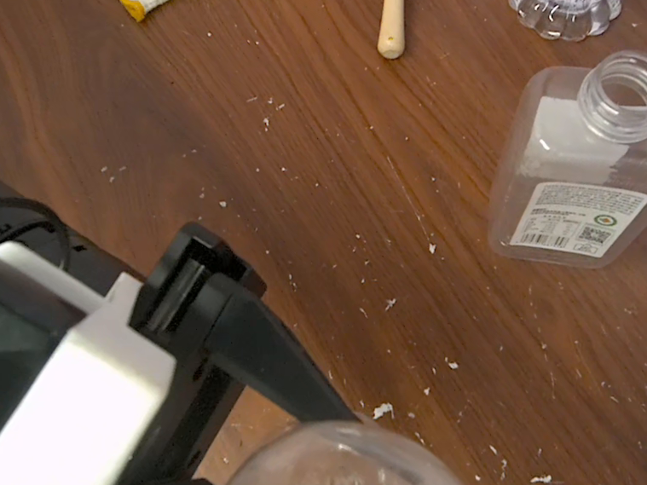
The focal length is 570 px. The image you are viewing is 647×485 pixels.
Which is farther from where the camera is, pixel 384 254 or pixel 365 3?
pixel 365 3

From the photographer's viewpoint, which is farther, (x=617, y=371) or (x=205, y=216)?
(x=205, y=216)

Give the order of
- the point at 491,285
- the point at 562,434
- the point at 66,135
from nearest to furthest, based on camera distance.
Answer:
the point at 562,434, the point at 491,285, the point at 66,135

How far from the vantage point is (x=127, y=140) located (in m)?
0.477

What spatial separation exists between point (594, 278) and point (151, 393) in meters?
0.379

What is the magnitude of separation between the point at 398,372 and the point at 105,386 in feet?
1.022

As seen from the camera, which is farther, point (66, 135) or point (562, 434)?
point (66, 135)

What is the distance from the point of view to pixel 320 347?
405 millimetres

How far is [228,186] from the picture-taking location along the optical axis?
455mm

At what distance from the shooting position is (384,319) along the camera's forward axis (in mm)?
409

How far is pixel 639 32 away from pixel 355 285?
31.8cm

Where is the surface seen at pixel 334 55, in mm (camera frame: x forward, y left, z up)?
(494, -11, 151)

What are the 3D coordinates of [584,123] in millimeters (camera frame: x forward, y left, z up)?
(296, -135, 58)

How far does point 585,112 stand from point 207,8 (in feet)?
1.177

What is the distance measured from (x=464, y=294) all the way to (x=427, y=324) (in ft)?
0.111

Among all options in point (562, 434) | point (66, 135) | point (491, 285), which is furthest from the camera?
point (66, 135)

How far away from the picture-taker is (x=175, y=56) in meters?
0.505

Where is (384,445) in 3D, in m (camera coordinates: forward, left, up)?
(0.101, -0.011, -0.033)

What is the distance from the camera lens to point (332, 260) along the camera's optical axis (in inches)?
16.84

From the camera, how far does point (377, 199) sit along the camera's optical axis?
443 millimetres

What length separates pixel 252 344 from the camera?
17.3 centimetres

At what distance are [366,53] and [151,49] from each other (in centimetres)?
19.2

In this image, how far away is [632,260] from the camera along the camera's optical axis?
413 mm
